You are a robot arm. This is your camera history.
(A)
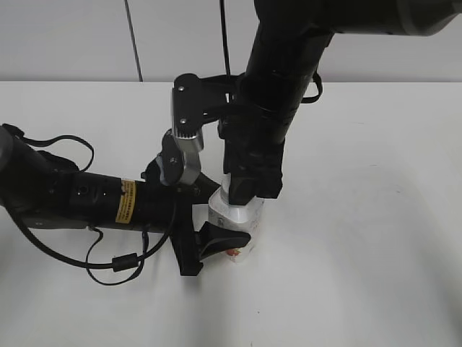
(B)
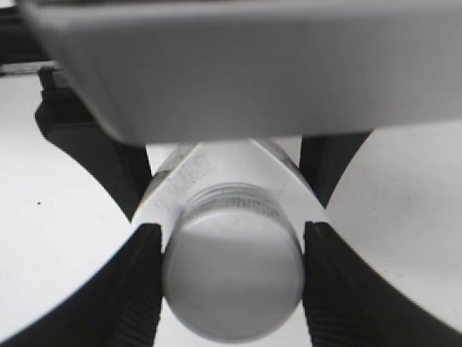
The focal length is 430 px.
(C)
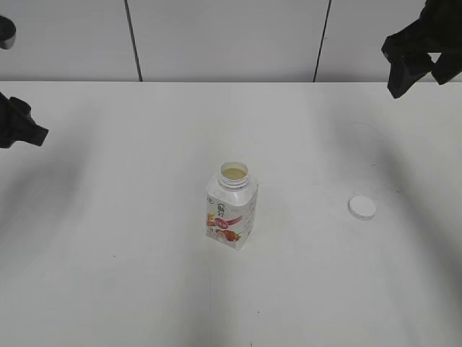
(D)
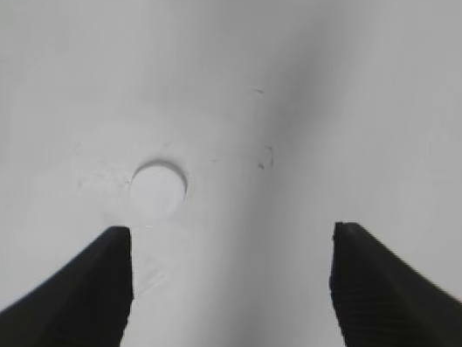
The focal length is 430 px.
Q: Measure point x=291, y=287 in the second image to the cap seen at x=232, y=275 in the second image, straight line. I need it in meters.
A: 0.016 meters
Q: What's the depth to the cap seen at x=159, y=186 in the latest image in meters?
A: 0.308 meters
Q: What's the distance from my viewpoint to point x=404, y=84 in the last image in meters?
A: 0.312 meters
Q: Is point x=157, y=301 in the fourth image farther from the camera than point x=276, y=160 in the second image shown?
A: yes
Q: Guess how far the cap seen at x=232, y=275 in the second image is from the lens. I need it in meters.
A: 0.113 meters
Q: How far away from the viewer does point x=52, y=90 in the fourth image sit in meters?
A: 0.291 meters
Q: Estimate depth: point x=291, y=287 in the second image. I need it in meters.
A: 0.112 meters
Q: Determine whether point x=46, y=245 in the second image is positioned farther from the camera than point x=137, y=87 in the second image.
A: yes
